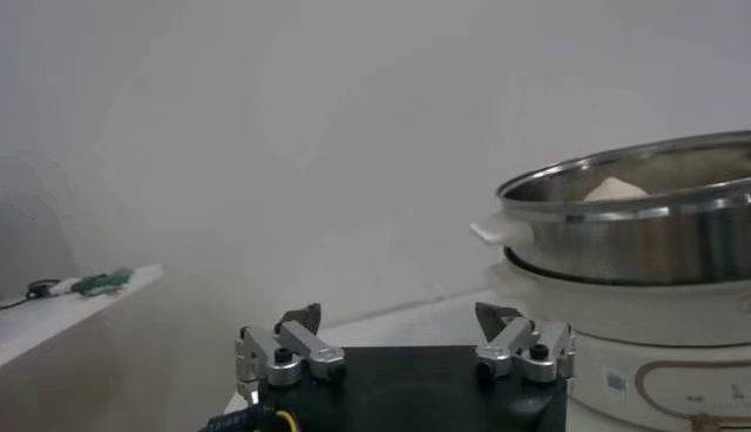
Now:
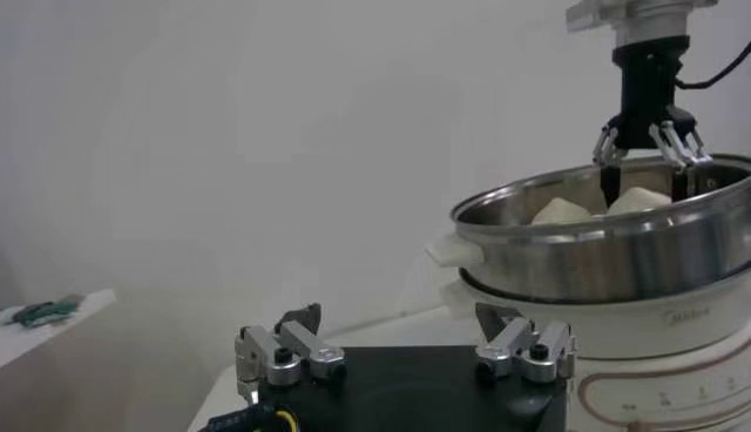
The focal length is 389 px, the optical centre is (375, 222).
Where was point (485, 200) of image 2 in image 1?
[534, 179]
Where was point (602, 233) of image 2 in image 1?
[666, 209]
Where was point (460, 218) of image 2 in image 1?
[507, 196]
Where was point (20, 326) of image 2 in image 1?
[78, 295]
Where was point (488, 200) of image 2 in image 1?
[537, 179]
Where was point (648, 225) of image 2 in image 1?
[721, 202]
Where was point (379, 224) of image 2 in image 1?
[418, 206]
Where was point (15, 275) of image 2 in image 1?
[75, 249]
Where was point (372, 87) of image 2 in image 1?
[413, 64]
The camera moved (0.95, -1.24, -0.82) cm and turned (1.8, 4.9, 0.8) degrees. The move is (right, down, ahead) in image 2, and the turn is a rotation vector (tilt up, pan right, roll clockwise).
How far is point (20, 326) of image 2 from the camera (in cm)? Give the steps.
In image 1: (78, 295)
Lens distortion: small
Without the rotation = (78, 295) rotated by (-1.8, -4.9, -0.8) degrees = (20, 318)
Parallax in y = 318 - 326 = -8 px, too small to triangulate
Estimated depth ≈ 48.4 cm
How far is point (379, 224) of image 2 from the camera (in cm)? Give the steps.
In image 1: (418, 206)
Lens distortion: small
Without the rotation = (418, 206) rotated by (-1.8, -4.9, -0.8) degrees = (384, 218)
Parallax in y = 218 - 224 = -6 px, too small to triangulate
Estimated depth ≈ 72.7 cm
